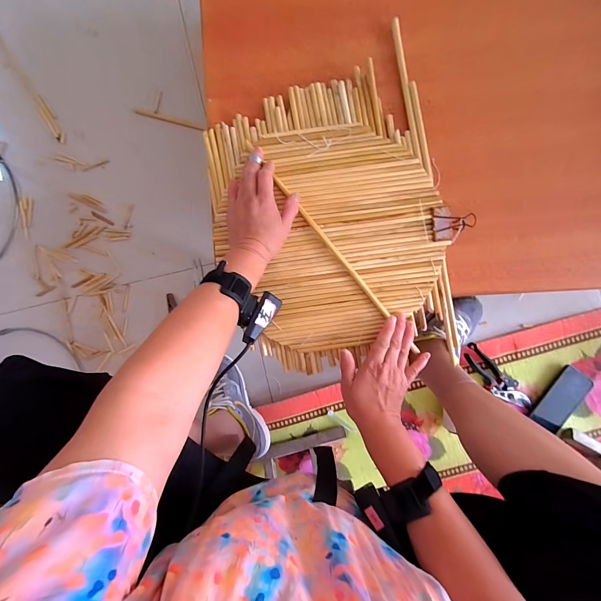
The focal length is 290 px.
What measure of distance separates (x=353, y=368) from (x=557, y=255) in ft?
1.200

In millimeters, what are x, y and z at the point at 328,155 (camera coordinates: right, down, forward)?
(42, -219, 431)

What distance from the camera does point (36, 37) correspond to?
0.716m

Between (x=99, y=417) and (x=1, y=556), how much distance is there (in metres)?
0.090

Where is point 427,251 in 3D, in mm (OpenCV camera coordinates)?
(190, -74, 429)

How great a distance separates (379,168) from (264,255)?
0.706ft

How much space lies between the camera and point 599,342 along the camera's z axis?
65.0 cm

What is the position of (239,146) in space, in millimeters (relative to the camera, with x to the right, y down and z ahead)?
(-97, -244, 452)

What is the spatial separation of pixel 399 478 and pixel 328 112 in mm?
518

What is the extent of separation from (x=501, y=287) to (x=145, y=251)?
0.769 m

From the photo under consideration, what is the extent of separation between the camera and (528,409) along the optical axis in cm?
66.1

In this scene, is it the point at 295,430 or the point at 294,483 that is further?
the point at 295,430

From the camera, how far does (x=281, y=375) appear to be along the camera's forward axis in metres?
0.710

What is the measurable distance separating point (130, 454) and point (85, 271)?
2.277 feet

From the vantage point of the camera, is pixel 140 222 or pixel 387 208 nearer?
pixel 387 208

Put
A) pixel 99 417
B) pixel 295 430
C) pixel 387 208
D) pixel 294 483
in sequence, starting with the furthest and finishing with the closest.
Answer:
pixel 295 430 → pixel 387 208 → pixel 294 483 → pixel 99 417

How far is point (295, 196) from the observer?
41.6 centimetres

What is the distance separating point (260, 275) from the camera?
40.0cm

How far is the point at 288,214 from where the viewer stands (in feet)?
1.349

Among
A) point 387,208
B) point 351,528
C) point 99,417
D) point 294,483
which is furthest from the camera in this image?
point 387,208

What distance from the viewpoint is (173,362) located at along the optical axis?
0.886 ft

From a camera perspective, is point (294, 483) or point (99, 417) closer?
point (99, 417)

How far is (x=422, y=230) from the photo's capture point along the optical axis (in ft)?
1.403
